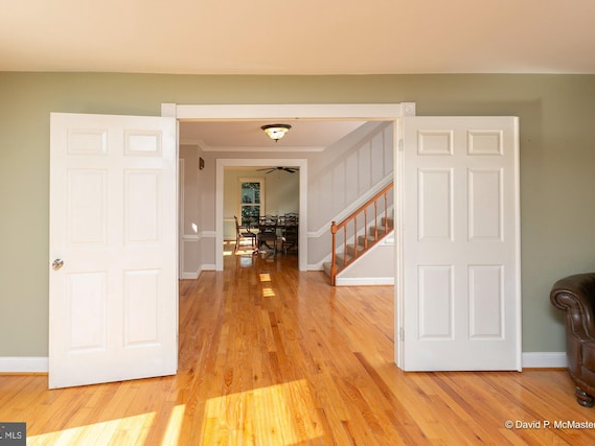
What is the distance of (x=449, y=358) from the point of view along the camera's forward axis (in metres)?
3.06

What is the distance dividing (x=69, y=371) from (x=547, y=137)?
414 centimetres

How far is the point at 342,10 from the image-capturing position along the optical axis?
7.06 feet

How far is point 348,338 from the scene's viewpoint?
3.85 m

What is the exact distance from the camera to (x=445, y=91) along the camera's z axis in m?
3.15

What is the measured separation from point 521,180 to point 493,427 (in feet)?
6.29

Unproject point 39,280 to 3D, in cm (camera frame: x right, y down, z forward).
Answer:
(-205, 46, 297)

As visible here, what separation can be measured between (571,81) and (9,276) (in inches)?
188

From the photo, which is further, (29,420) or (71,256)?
(71,256)

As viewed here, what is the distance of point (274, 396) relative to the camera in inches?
103

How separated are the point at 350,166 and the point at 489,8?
573 centimetres

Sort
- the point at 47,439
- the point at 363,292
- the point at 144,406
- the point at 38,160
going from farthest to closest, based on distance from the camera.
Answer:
the point at 363,292
the point at 38,160
the point at 144,406
the point at 47,439

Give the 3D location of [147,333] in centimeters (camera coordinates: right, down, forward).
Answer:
(-115, 85, 290)

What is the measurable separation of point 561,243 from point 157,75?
3556 mm

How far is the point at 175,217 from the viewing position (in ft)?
9.71

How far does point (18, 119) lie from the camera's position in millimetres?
2949

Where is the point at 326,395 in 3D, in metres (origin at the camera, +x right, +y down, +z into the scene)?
(0.20, 1.20, 2.65)

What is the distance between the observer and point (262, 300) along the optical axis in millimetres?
5380

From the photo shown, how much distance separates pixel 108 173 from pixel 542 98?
3.49m

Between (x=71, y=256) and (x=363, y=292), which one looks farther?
(x=363, y=292)

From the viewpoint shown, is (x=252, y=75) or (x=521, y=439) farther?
(x=252, y=75)

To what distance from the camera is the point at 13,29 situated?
7.59ft

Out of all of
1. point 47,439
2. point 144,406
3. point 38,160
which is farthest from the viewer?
point 38,160
